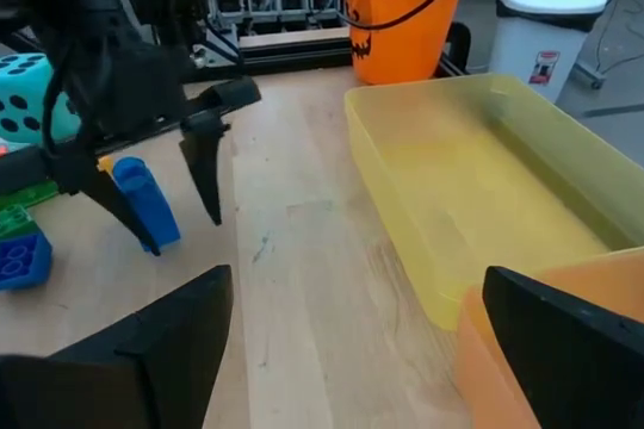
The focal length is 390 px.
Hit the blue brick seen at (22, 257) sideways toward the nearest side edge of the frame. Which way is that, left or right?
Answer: left
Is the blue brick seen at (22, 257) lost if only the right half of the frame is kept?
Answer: yes
